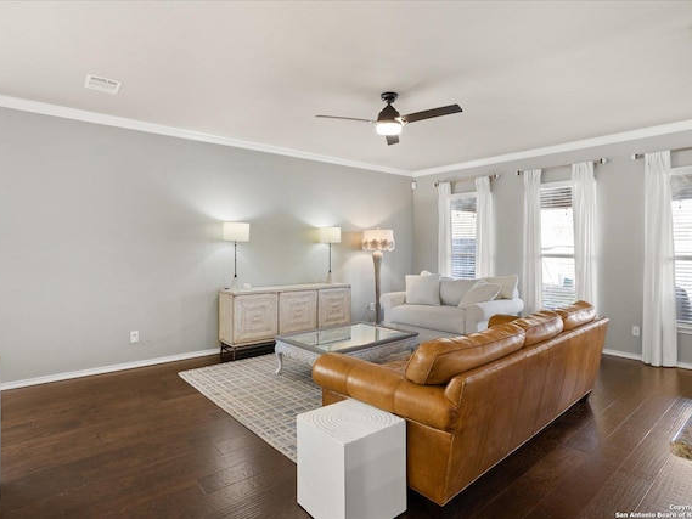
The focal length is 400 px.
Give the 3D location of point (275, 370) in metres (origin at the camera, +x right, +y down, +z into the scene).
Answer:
(-0.75, 1.18, 4.20)

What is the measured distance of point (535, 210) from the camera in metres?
5.64

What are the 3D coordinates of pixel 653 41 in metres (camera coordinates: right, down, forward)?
(2.08, -1.48, 2.77)

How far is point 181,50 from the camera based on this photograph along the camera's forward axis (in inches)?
108

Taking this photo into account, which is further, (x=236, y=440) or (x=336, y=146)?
(x=336, y=146)

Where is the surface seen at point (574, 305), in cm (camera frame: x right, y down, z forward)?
(181, 37, 322)

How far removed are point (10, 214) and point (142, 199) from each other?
1.17 meters

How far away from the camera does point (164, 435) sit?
2.72m

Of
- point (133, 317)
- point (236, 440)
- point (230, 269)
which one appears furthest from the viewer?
point (230, 269)

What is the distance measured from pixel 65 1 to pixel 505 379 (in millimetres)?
3174

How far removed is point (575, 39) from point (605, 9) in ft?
1.11

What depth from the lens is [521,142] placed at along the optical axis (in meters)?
5.31

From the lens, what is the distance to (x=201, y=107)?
3.83 m

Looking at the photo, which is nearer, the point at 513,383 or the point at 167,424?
the point at 513,383

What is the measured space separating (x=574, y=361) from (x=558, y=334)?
36 centimetres

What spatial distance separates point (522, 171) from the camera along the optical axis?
5.81 m

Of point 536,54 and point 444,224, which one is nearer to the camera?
point 536,54

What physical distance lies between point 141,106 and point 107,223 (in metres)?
1.26

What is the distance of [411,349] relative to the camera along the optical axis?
4.22 meters

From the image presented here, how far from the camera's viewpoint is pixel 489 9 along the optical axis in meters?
2.35

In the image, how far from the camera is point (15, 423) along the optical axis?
113 inches

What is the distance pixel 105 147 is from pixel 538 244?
549 cm

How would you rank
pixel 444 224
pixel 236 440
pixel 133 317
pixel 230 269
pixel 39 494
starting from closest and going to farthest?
pixel 39 494
pixel 236 440
pixel 133 317
pixel 230 269
pixel 444 224
